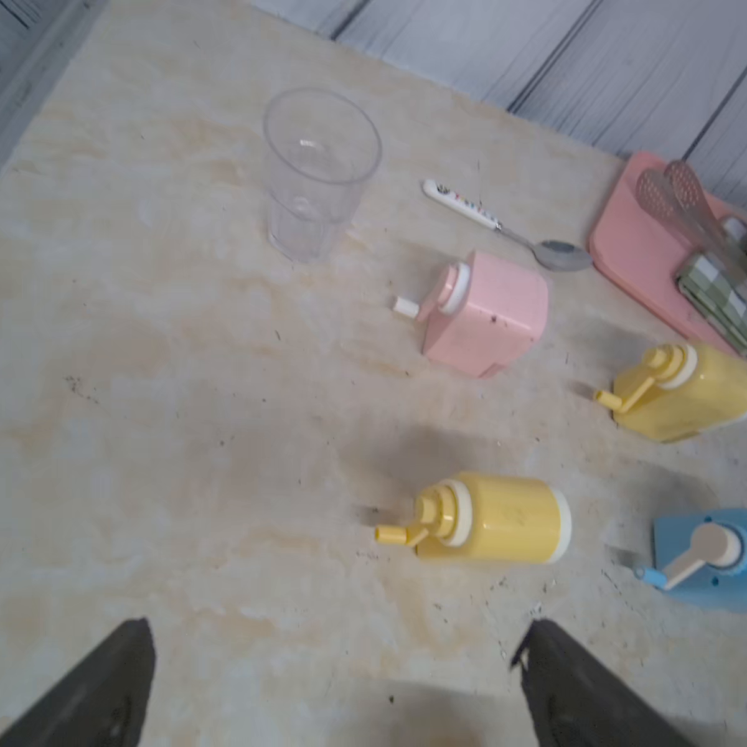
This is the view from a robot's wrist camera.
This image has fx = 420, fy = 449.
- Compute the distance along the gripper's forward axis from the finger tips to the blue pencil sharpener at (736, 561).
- 12.4 centimeters in the pointing direction.
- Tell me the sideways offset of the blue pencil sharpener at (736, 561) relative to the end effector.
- It's 26.3 centimeters right.
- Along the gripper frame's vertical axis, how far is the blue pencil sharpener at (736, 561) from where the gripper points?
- It's 12.3 centimeters down in the gripper's frame.
